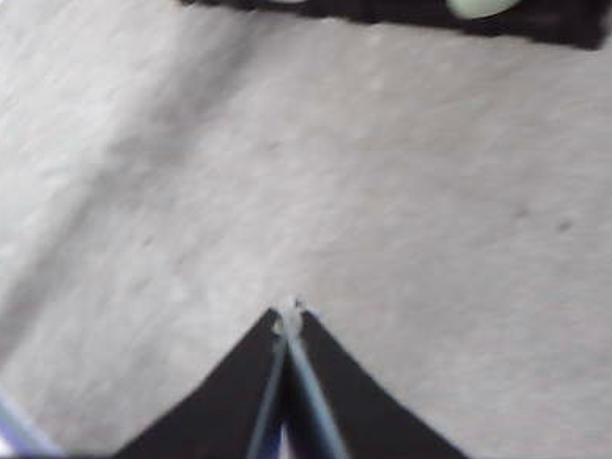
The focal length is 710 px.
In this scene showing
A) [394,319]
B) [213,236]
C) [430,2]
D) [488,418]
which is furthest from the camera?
[213,236]

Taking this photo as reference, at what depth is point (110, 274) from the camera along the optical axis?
542mm

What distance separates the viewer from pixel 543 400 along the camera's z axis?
0.343 meters

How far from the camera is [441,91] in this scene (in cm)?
45.5

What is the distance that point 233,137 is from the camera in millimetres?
539

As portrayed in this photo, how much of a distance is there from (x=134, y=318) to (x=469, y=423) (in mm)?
254

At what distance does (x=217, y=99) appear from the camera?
0.572m

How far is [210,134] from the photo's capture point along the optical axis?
55.6 centimetres

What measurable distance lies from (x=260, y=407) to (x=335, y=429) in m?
0.010

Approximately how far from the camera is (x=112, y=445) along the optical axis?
46.6 centimetres

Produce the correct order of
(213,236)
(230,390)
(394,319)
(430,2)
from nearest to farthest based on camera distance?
(230,390), (394,319), (430,2), (213,236)

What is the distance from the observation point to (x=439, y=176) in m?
0.427

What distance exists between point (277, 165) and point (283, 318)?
0.381 m

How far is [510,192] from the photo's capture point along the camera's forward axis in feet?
1.308

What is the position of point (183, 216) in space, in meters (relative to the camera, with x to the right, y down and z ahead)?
(-0.092, -0.010, 0.529)

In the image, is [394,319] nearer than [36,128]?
Yes

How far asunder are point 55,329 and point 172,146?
0.550 ft

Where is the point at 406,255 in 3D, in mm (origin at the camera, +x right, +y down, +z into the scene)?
(59, 15, 415)

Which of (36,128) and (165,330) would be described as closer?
(165,330)

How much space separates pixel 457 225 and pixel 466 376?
3.41 inches

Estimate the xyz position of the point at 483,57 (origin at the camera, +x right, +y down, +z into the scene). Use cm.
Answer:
(11.4, -11.0, 45.0)

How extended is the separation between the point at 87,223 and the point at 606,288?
404 mm
